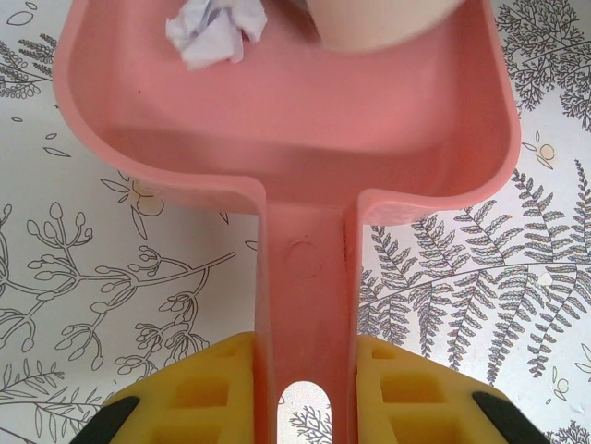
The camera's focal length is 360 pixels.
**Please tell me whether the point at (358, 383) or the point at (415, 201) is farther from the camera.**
the point at (415, 201)

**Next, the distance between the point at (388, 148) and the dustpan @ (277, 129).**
4.2 centimetres

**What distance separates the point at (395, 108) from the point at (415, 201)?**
5.9 centimetres

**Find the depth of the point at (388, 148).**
13.6 centimetres

